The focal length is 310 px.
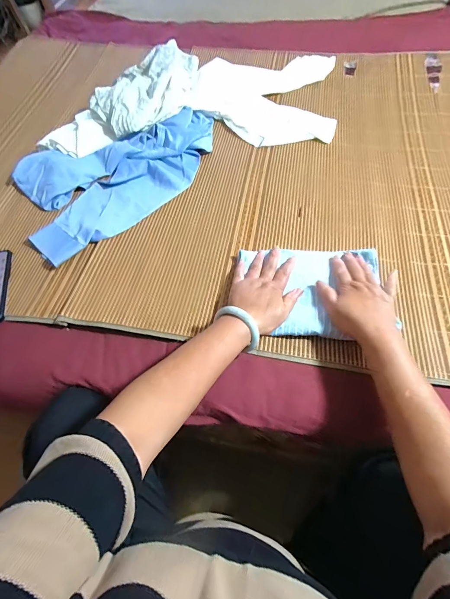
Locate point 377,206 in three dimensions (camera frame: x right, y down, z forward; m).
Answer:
(0.315, -0.192, 0.632)

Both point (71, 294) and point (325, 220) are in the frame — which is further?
point (325, 220)

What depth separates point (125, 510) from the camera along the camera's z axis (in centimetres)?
28.5

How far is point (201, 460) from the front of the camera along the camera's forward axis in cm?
77.1

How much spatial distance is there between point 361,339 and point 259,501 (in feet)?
1.718

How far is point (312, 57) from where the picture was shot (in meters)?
0.881

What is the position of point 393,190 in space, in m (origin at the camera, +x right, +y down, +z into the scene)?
(0.356, -0.232, 0.649)

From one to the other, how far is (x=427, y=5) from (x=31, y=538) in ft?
5.208

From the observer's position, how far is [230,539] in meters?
0.340

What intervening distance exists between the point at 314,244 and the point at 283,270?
0.327 ft

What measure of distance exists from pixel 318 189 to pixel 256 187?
0.437 feet

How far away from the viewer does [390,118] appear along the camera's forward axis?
0.780 meters

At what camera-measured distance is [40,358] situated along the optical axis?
58.6cm

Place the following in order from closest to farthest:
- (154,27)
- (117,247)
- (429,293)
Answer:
(429,293)
(117,247)
(154,27)

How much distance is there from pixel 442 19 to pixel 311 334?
119.3 centimetres

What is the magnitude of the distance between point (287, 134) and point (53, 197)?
55.2cm

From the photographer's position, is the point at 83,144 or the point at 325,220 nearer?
the point at 325,220

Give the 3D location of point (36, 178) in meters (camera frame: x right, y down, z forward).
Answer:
(-0.406, -0.260, 0.659)

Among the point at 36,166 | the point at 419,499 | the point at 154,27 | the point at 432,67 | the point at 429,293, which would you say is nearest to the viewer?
the point at 419,499

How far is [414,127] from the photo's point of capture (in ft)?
2.482

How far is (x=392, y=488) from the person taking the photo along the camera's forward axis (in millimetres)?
437

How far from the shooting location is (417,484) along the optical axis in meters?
0.323

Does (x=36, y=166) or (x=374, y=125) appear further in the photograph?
(x=374, y=125)
